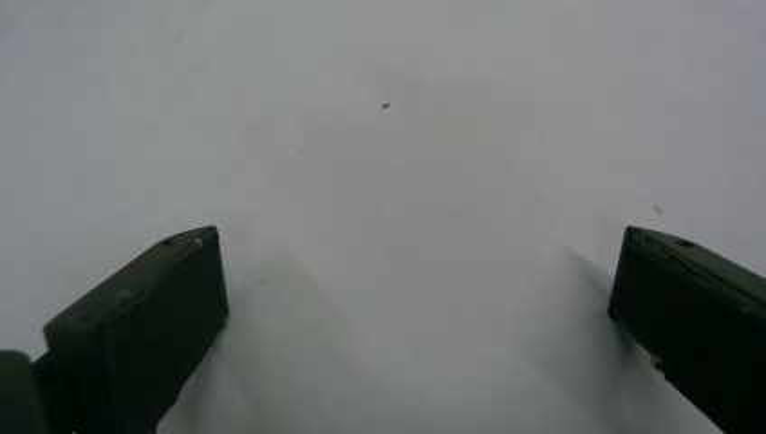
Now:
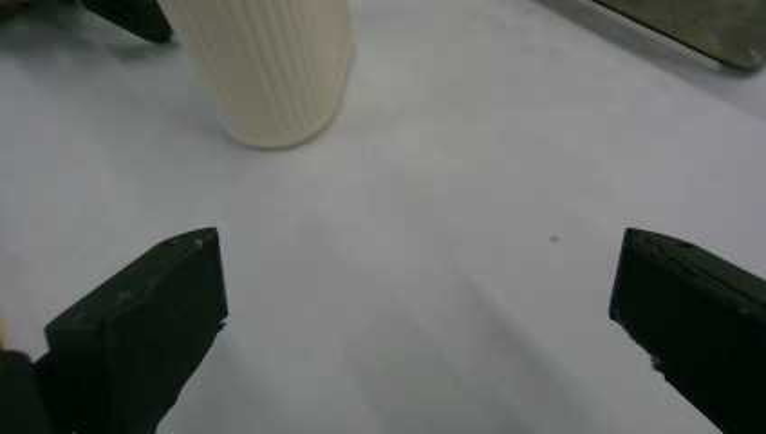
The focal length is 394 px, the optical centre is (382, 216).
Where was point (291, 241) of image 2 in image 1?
[62, 150]
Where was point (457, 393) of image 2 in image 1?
[264, 290]
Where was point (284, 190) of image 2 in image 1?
[56, 94]
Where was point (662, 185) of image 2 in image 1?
[508, 38]
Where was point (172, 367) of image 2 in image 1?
on the gripper
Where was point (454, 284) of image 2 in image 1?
[265, 171]
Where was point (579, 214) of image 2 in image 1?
[415, 77]
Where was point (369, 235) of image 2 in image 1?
[163, 131]
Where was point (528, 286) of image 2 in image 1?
[354, 160]
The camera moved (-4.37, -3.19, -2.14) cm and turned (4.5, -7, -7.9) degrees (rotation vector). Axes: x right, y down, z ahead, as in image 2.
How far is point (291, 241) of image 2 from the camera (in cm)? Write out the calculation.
Same point in image 1: (62, 150)
Lens distortion: small
Corrected for the turn = (62, 150) rotated by (-4.5, 7, 7.9) degrees = (147, 149)
Shift in x = 147 - 291 = -144 px
Pixels from centre = 147 - 382 = -235 px
Depth = (focal length * move right - pixels from centre * move ahead) / shift = (394 * (-4.37) - (-235) * (-2.14)) / (-144) = (-1721.78 - 502.9) / (-144) = -2224.68 / (-144) = 15.4 cm
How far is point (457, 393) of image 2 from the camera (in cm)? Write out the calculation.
Same point in image 1: (264, 290)
Lens distortion: small
Corrected for the turn = (264, 290) rotated by (-4.5, 7, 7.9) degrees = (302, 306)
Shift in x = 302 - 457 = -155 px
Pixels from centre = 302 - 382 = -80 px
Depth = (focal length * move right - pixels from centre * move ahead) / shift = (394 * (-4.37) - (-80) * (-2.14)) / (-155) = (-1721.78 - 171.2) / (-155) = -1892.98 / (-155) = 12.2 cm
